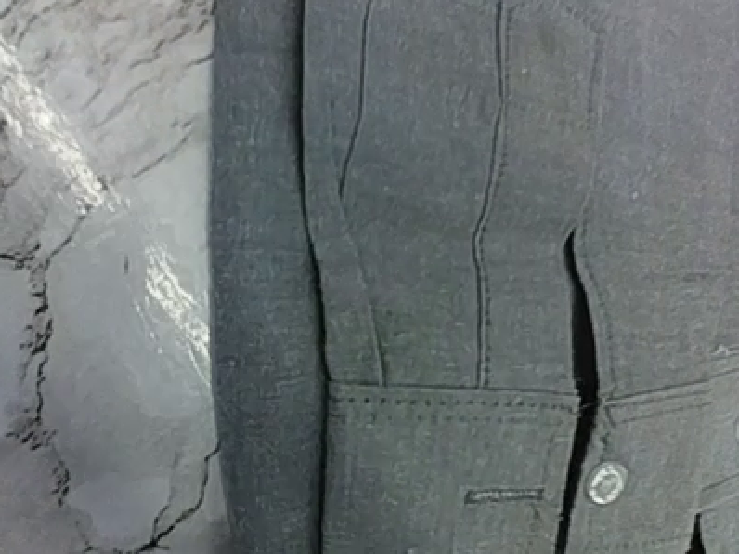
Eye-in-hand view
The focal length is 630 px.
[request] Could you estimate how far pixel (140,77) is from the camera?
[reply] 0.112 meters
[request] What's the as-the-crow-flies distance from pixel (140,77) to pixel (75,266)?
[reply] 0.038 meters
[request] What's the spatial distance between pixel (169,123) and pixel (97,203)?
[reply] 0.021 meters
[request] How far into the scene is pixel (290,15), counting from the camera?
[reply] 0.118 meters
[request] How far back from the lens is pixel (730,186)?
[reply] 0.171 meters
